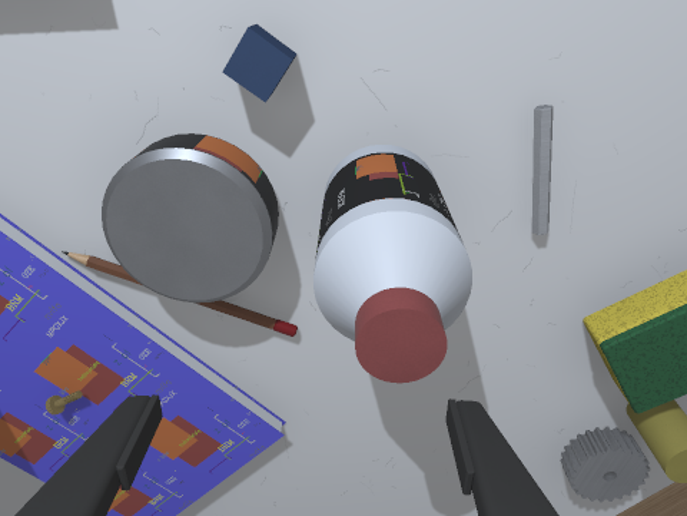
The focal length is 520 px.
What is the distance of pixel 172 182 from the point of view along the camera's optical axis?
0.802 ft

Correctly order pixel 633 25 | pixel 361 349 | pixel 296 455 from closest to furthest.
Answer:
pixel 361 349
pixel 633 25
pixel 296 455

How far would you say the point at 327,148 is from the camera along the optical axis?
0.890 ft

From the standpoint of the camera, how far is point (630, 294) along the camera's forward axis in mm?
310

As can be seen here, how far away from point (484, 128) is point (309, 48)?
0.316ft

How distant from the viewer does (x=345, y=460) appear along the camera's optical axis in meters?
0.38

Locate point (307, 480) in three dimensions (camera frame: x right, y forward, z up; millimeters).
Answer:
(-27, 389, -167)

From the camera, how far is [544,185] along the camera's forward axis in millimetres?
270

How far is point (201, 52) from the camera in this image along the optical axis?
25.0 centimetres

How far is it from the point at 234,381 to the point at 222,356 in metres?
0.02

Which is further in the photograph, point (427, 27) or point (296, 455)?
point (296, 455)

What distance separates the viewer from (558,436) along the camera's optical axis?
1.195ft

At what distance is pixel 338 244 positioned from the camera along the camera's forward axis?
7.55 inches

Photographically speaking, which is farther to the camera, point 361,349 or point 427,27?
point 427,27

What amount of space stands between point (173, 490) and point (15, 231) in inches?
8.34

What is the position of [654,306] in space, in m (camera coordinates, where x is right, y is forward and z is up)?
(0.177, 0.292, -0.027)

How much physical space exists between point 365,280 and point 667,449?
0.819 feet
